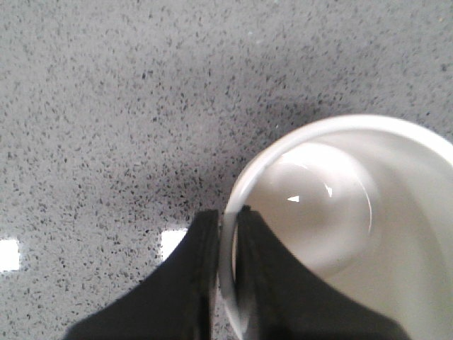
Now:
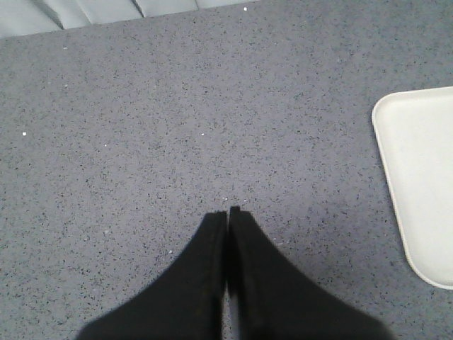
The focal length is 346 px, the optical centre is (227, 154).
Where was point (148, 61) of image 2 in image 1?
out of view
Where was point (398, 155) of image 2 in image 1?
out of view
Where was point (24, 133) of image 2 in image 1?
out of view
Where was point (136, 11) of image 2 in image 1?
out of view
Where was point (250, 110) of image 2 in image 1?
out of view
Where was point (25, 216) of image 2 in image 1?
out of view
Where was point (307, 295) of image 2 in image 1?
on the gripper
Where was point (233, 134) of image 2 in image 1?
out of view
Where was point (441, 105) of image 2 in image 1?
out of view
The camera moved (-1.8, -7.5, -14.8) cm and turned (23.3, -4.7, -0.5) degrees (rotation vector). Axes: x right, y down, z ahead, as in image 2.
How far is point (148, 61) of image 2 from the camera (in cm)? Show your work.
Match in image 1: out of view, so can't triangulate
Estimated depth ≈ 52.2 cm
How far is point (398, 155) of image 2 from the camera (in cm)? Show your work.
Match in image 1: out of view, so can't triangulate
Estimated depth ≈ 39.5 cm
